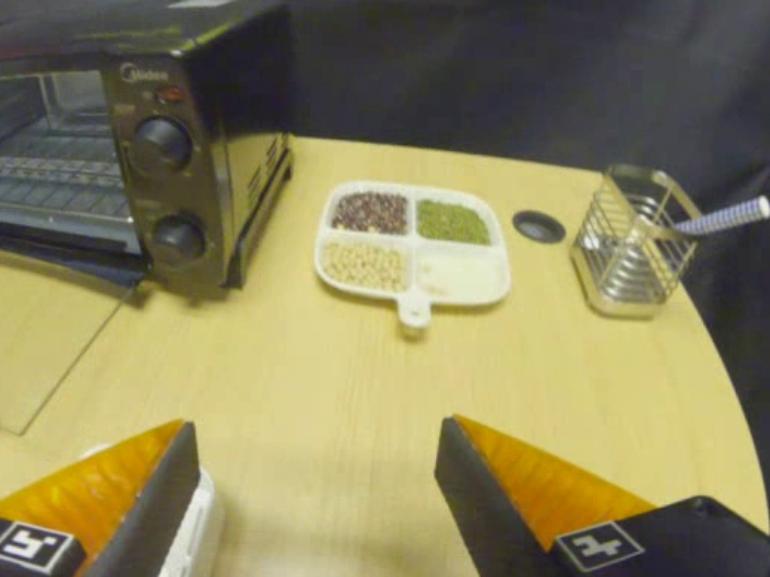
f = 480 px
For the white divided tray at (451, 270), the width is 157 millimetres.
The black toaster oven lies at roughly 475 millimetres from the camera.
